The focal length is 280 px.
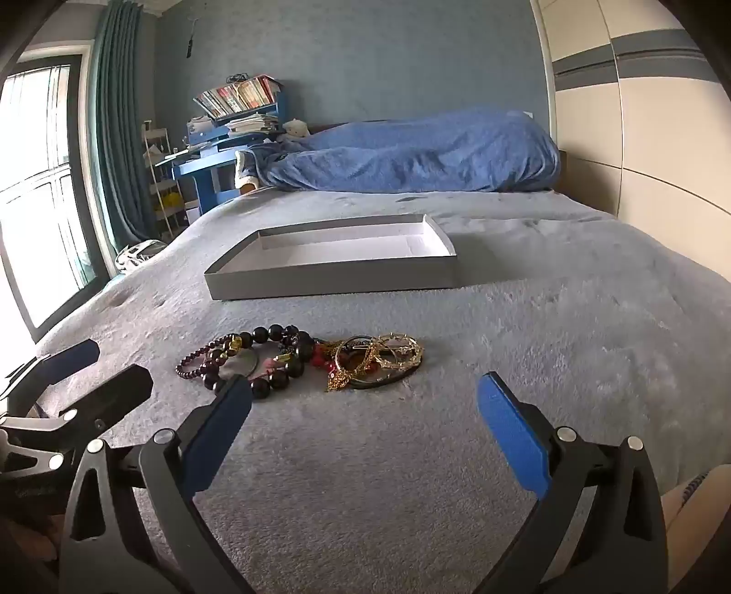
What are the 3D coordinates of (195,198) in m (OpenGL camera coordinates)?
(-1.338, 0.816, -1.873)

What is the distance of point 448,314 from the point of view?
25.2 centimetres

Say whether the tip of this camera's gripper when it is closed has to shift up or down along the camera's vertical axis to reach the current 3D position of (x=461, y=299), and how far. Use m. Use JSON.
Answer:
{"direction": "up", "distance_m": 0.037}

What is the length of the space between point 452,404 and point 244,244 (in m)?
0.382

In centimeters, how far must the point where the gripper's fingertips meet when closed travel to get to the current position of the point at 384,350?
7.9

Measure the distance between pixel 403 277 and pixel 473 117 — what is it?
118.5cm

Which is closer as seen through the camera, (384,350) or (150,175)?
(384,350)

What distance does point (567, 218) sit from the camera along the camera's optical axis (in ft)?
1.833

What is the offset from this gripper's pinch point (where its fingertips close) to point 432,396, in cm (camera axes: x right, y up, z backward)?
(4.4, -2.5, -4.0)

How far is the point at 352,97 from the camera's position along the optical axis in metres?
1.540

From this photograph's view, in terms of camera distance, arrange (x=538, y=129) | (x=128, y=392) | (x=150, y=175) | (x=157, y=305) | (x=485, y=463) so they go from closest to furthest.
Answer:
(x=128, y=392) → (x=485, y=463) → (x=157, y=305) → (x=538, y=129) → (x=150, y=175)

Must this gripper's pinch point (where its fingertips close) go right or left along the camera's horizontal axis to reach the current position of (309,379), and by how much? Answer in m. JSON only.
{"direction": "left", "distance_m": 0.039}

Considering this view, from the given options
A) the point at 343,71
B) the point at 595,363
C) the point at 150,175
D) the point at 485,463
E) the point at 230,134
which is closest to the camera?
the point at 485,463

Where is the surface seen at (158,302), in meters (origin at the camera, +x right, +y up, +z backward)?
(-0.298, -0.004, -0.334)

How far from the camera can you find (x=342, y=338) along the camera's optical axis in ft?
0.772

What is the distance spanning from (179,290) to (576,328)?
0.503 meters

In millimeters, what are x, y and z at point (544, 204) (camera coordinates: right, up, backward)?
(559, 291, -693)

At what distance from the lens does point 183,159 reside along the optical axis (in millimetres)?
1396

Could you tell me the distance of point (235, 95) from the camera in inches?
54.24

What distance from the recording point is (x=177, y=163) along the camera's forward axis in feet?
4.589

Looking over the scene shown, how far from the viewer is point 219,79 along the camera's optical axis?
56.22 inches

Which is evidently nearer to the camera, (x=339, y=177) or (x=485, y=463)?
(x=485, y=463)

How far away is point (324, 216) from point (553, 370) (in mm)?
599

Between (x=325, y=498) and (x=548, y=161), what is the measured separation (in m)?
1.189

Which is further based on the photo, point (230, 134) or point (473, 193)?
point (230, 134)

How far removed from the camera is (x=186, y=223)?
6.336ft

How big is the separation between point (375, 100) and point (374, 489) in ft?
6.629
